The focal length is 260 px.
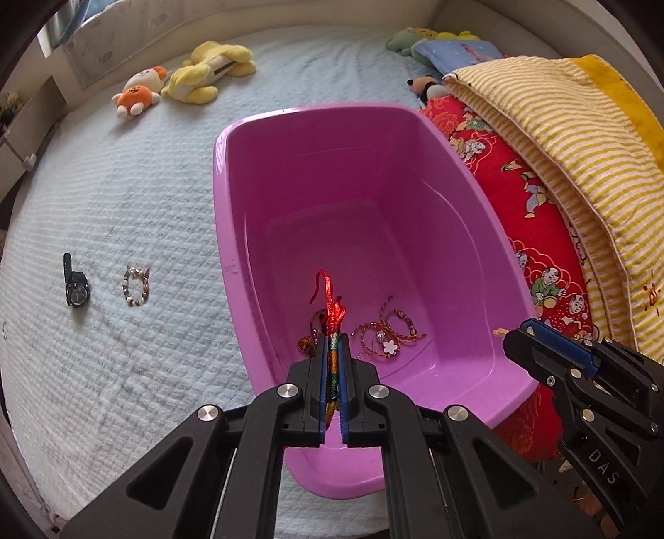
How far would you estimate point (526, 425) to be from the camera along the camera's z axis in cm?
20.8

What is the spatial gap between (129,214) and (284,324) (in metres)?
0.37

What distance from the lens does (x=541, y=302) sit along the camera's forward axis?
0.21m

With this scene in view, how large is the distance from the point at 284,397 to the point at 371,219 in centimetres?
36.8

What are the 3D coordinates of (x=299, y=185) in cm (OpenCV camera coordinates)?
(-4.6, -12.9, 33.7)

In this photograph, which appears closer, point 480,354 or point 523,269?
point 523,269

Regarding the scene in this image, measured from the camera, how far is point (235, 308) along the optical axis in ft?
0.54

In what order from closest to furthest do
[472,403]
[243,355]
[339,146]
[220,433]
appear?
[220,433] < [243,355] < [472,403] < [339,146]

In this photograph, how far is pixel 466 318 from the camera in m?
0.28

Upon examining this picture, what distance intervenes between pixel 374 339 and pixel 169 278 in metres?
0.33

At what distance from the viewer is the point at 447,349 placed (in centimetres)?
33.0

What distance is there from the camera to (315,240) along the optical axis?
38.5cm

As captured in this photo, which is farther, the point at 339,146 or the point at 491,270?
the point at 339,146

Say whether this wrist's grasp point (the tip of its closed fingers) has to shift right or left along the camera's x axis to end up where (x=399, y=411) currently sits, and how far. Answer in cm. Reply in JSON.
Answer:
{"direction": "right", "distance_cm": 2.1}

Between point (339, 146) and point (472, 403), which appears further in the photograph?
point (339, 146)

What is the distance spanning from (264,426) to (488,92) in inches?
15.60

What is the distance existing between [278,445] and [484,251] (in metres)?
0.26

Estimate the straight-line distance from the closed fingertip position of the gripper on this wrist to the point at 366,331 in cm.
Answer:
23.1

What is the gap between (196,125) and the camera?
0.44 m

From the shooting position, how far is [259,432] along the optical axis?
6.0 cm

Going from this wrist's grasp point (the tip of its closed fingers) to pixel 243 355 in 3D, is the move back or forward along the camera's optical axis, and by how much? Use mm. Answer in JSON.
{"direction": "forward", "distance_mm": 24}

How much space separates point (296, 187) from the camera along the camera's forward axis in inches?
13.31

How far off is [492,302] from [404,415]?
229mm

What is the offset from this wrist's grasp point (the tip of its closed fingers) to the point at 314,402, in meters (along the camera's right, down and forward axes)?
(-0.006, 0.007, -0.053)

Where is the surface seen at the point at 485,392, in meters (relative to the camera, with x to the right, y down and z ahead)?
(0.152, 0.115, 0.202)

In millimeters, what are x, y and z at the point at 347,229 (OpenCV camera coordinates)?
(24, -75, 397)

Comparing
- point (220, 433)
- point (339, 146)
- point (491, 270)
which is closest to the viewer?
point (220, 433)
